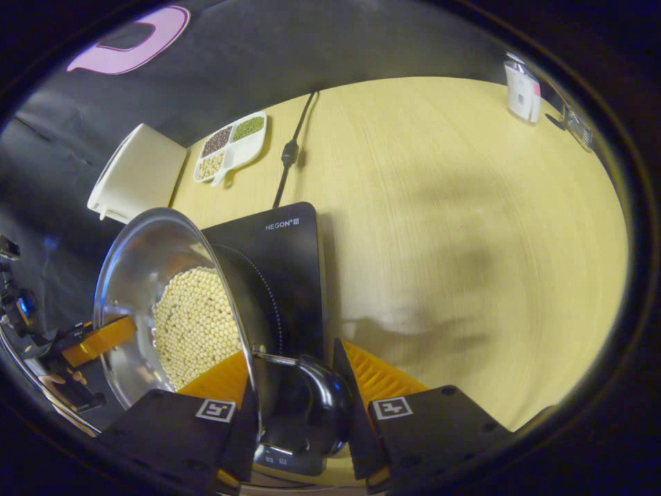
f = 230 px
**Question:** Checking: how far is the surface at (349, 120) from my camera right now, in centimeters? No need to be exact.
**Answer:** 28 cm

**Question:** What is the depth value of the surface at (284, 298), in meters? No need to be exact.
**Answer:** 0.17 m

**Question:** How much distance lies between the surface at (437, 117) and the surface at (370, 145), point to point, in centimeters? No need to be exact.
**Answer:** 13 cm

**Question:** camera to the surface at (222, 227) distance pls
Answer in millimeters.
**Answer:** 217 mm

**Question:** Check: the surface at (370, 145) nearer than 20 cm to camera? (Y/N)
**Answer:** N

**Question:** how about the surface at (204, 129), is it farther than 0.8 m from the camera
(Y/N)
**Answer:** N

